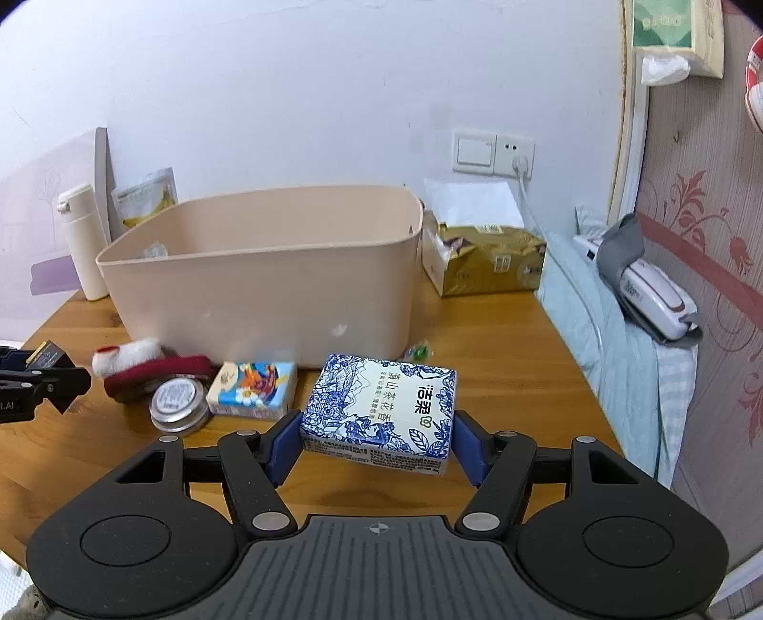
the blue-patterned soap box - width: 2.2 inches
nearer the camera, the table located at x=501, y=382 or the beige bin: the beige bin
depth of the blue-patterned soap box: 5.1 inches
